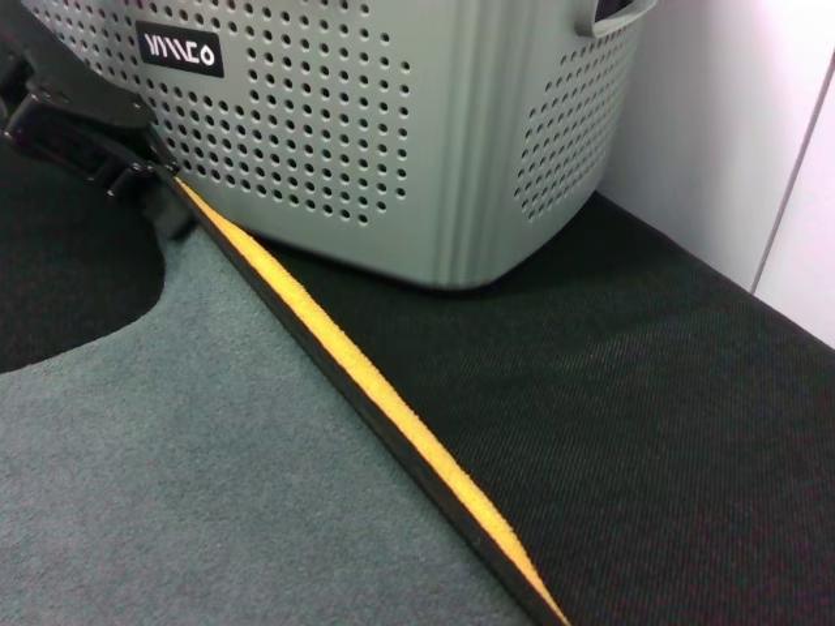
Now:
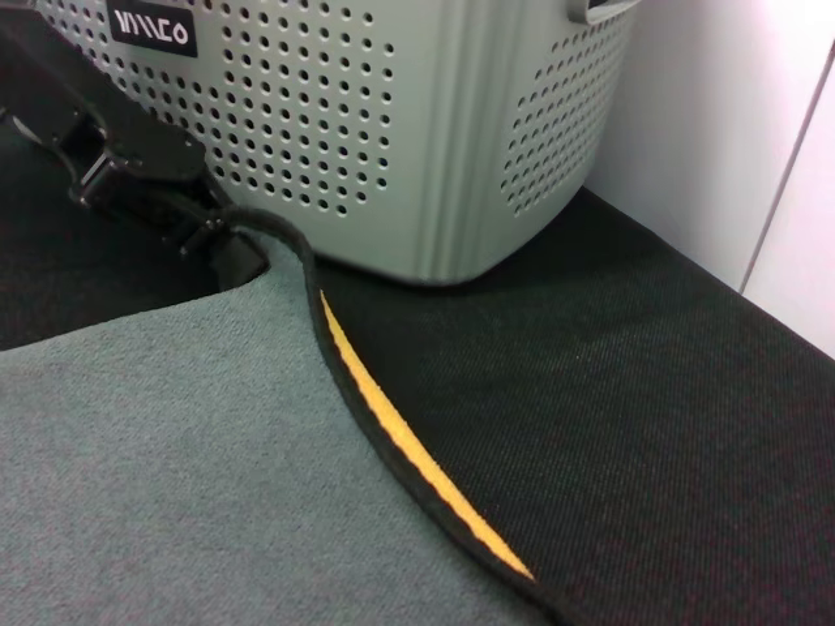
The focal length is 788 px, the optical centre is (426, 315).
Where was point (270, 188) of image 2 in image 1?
[294, 199]
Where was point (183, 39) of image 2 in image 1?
[209, 61]
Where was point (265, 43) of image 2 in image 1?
[288, 63]
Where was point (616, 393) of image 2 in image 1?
[630, 389]
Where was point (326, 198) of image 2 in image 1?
[348, 208]
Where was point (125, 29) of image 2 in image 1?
[155, 52]
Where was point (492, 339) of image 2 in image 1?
[509, 340]
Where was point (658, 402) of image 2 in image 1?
[670, 397]
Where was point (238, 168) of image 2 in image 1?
[263, 181]
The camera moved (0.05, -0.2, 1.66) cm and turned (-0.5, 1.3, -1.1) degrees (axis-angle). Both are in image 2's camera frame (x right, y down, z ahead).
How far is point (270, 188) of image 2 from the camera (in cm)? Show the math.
Same point in image 1: (294, 199)
Lens distortion: small
With the camera's turn undone = (294, 199) rotated by (0.5, -1.3, 1.1) degrees = (278, 189)
Shift in x = 278 - 270 = 8 px, too small to triangulate
Depth by eye ~ 40.9 cm
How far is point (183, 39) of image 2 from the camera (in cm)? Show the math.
Same point in image 1: (209, 61)
Lens distortion: small
With the camera's turn undone = (209, 61) rotated by (0.5, -1.3, 1.1) degrees = (194, 47)
Shift in x = 194 - 183 = 11 px
Pixels from centre = 194 - 426 = -232 px
Depth = (focal length * move right - pixels from centre * move ahead) / shift = (788 * 0.05 - (-232) * 1.66) / 11 = (39.4 - (-385.12)) / 11 = 424.52 / 11 = 38.6 cm
